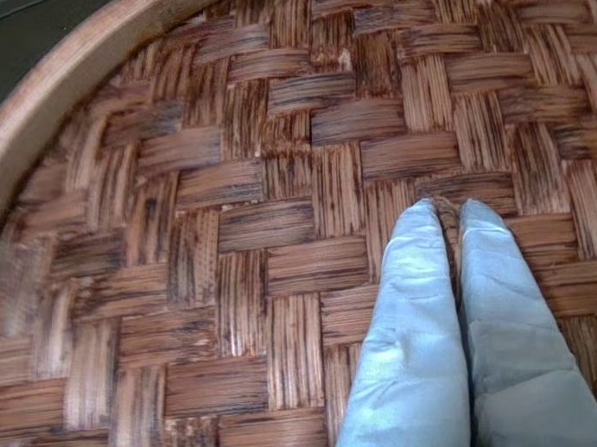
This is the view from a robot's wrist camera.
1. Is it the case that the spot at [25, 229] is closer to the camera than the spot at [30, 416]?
no
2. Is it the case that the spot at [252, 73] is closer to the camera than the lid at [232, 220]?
no
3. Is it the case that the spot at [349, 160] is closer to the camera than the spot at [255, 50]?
yes
